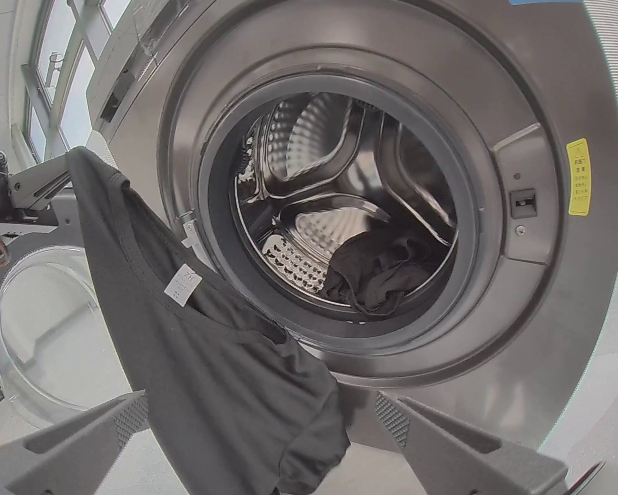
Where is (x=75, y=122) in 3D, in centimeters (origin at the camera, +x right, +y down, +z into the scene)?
(-186.0, -112.9, 136.7)

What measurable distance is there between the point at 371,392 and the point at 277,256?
1.178 ft

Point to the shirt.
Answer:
[207, 362]

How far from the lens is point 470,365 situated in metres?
0.24

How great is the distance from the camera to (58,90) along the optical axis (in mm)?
1212

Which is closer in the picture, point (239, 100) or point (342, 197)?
point (239, 100)

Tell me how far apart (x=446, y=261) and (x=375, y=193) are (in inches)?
9.30

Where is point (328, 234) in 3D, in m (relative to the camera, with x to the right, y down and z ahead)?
(0.047, -0.030, 0.596)

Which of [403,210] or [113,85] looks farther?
[403,210]

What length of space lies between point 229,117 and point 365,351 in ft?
1.04

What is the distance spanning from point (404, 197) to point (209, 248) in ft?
1.20

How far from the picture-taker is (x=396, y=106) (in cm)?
17.1

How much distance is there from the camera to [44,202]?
141mm

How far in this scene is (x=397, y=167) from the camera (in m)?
0.45

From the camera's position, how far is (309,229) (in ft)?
2.01

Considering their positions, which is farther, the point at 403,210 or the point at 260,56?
the point at 403,210

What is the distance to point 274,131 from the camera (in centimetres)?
52.0

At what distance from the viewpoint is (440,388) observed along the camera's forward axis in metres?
0.28
